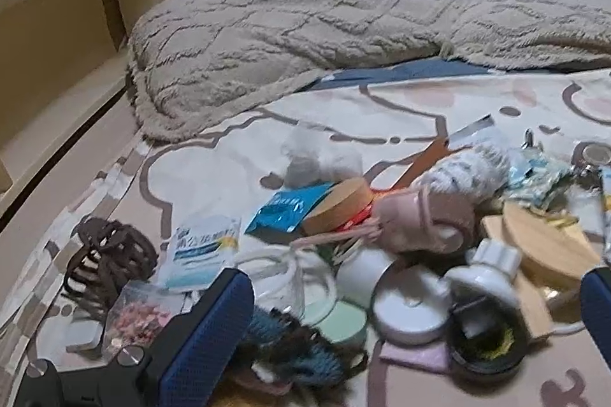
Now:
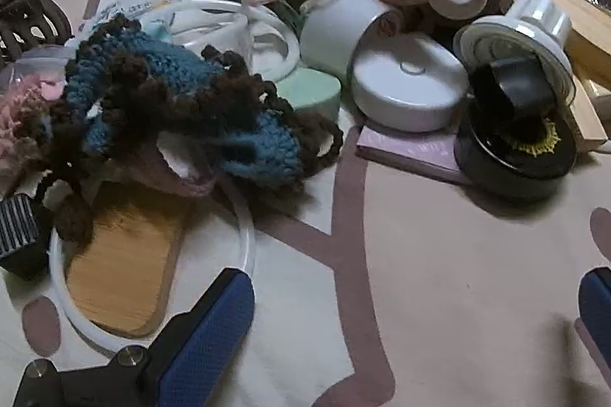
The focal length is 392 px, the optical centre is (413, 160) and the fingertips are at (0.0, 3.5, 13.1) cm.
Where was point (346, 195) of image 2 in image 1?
[375, 388]
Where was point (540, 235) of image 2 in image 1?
[501, 406]
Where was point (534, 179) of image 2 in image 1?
[493, 374]
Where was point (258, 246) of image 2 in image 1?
out of view
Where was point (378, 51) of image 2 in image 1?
[390, 289]
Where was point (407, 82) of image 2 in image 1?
[409, 314]
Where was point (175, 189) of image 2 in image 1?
[267, 390]
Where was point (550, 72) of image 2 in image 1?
[500, 304]
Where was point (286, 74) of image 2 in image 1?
[328, 312]
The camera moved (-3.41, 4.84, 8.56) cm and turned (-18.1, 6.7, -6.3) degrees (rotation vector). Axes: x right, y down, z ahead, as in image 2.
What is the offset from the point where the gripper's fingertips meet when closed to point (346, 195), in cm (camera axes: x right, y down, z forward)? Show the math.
Match in image 1: (375, 388)
Lens distortion: too large to triangulate
Depth by eye ≈ 14.4 cm
Right of the camera = (x - centre x) · depth / focal length = (346 - 413) · 14.4 / 392 = -2.5 cm
Down from the camera = (y - centre y) · depth / focal length = (195 - 160) · 14.4 / 392 = 1.3 cm
Offset = (right, down, depth) - fingertips = (-2.5, 1.3, 14.4) - (0.0, 3.5, 13.1) = (-2.5, -2.2, 1.3) cm
Is that point where the fingertips would close? no
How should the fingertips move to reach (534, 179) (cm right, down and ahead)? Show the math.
Match in image 1: (493, 374)
Lens distortion: noticeable, but triangulation still works here
With the camera's turn undone = (493, 374) rotated by (18.1, -6.7, 6.3) degrees = (425, 235)
Parallax in x = 425 - 534 = -109 px
Pixels from centre = 425 - 413 = 12 px
Depth = (focal length · move right - pixels from centre · move ahead) / parallax = (392 · (-3.41) - 12 · 8.56) / (-109) = (-1336.72 - 102.72) / (-109) = -1439.44 / (-109) = 13.2 cm
Right of the camera = (x - centre x) · depth / focal length = (534 - 413) · 13.2 / 392 = 4.1 cm
Down from the camera = (y - centre y) · depth / focal length = (179 - 160) · 13.2 / 392 = 0.6 cm
Offset = (right, down, depth) - fingertips = (4.1, 0.6, 13.2) - (0.0, 3.5, 13.1) = (4.1, -2.9, 0.1) cm
Is that point where the fingertips would close? no
